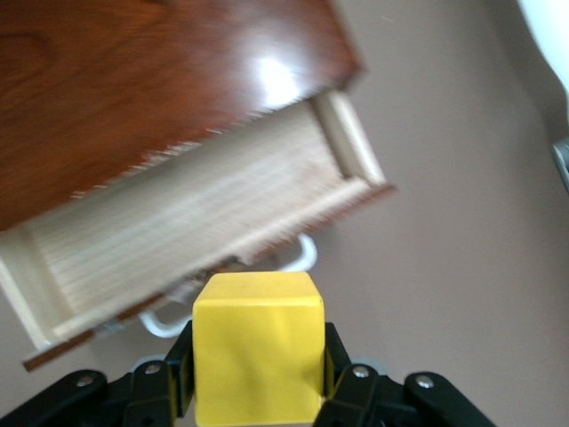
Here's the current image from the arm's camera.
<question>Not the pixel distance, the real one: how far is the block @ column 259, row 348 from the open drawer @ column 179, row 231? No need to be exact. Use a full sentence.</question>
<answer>The vector from the block @ column 259, row 348 to the open drawer @ column 179, row 231 has a length of 0.23 metres.</answer>
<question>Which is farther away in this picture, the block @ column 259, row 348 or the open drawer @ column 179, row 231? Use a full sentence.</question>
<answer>Between the block @ column 259, row 348 and the open drawer @ column 179, row 231, the more distant from the lens is the open drawer.</answer>
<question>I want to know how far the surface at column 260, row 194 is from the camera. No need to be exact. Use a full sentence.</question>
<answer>Seen from the camera, the surface at column 260, row 194 lies at a depth of 0.35 metres.</answer>
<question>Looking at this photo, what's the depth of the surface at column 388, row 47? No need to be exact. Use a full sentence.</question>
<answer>The surface at column 388, row 47 sits 0.49 metres from the camera.</answer>
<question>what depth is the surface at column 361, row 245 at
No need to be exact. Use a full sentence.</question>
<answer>In this image, the depth of the surface at column 361, row 245 is roughly 0.48 metres.</answer>
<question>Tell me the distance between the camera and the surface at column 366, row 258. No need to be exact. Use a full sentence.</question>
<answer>The distance between the lens and the surface at column 366, row 258 is 0.48 metres.</answer>
